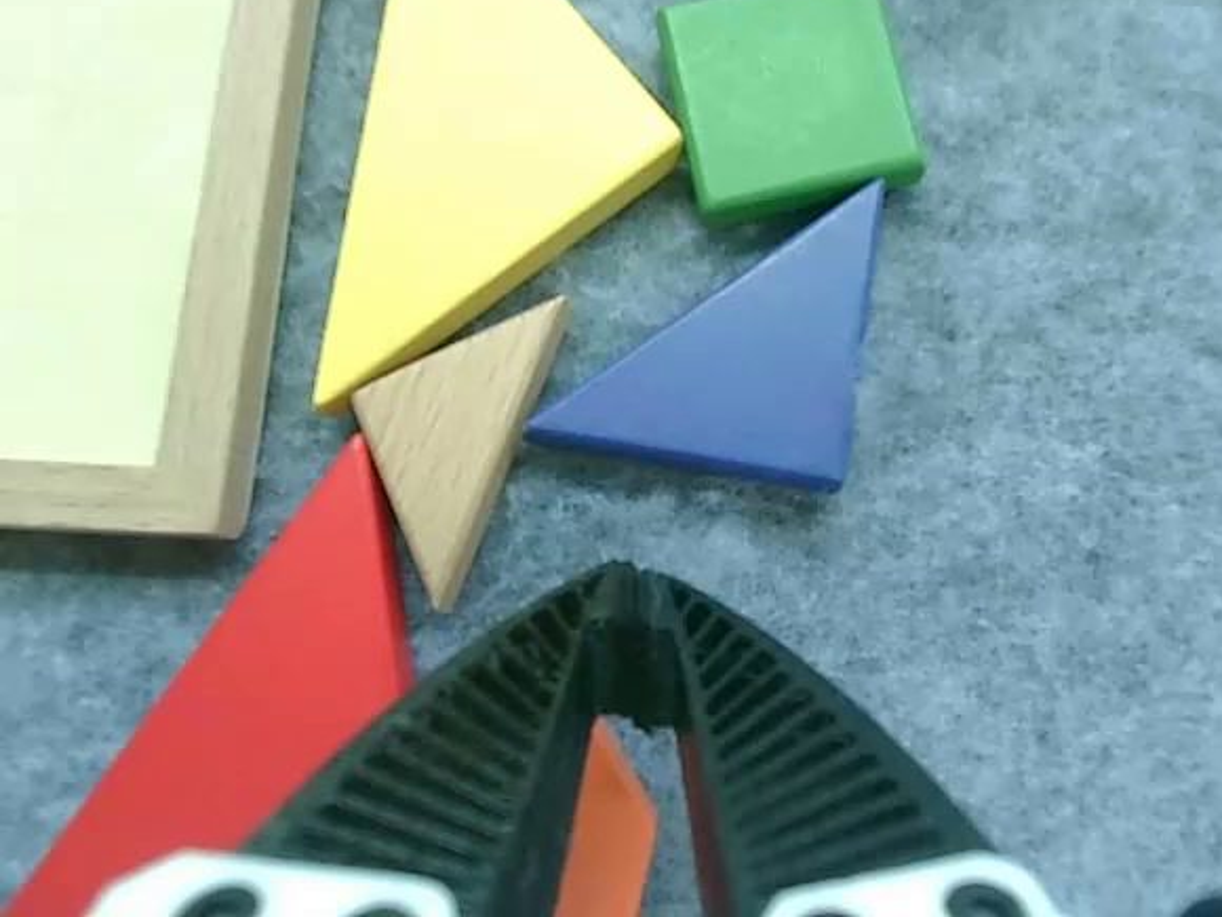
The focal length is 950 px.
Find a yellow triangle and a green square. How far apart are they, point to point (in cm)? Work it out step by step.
Yellow triangle: pixel (513, 131), depth: about 14.3 cm
Green square: pixel (784, 68), depth: about 14.5 cm
Difference across the image: about 4.2 cm
Depth difference = 14.5 - 14.3 = 0.2 cm
Total distance = sqrt(difference across the image^2 + depth difference^2) = sqrt(4.2^2 + 0.2^2) = 4.2 cm
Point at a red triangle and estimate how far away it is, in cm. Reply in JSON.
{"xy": [302, 662], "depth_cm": 12.9}
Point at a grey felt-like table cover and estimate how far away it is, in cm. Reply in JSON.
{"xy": [1069, 574], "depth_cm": 14.1}
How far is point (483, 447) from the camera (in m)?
0.134
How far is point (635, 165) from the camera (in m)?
0.143
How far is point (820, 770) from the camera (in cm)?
8.9
